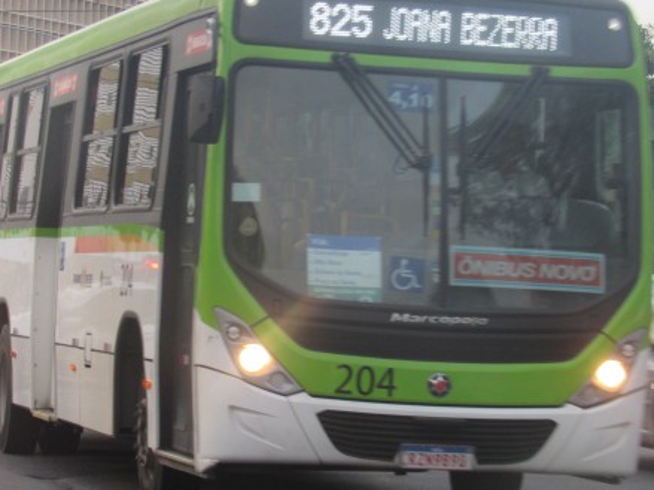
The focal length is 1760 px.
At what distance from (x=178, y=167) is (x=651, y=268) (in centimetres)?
277

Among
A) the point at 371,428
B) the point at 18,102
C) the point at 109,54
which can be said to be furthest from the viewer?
the point at 18,102

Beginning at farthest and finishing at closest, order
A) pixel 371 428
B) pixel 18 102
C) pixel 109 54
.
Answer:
pixel 18 102, pixel 109 54, pixel 371 428

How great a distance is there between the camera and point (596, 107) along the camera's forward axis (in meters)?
9.75

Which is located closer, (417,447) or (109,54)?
(417,447)

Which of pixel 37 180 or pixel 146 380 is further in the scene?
pixel 37 180

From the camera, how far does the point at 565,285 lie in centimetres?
940

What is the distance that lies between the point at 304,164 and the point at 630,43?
2.08 meters

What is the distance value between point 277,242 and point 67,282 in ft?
12.6

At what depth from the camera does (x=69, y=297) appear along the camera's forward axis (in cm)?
1265

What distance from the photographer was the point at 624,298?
31.2 feet

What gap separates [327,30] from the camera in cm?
951

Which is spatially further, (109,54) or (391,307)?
(109,54)

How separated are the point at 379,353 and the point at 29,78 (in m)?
6.43

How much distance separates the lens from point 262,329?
359 inches

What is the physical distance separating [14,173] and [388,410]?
6.56 metres

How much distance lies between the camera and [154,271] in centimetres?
1028

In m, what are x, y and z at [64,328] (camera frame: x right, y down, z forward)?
(-1.91, 0.61, 12.77)

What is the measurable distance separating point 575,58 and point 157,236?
2620 millimetres

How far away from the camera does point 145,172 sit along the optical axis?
10.8 m

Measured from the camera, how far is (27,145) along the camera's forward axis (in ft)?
47.0

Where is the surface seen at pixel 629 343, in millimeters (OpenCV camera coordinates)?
(1631, 530, 9492)

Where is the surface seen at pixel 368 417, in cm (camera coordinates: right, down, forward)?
(22, 89, 907)
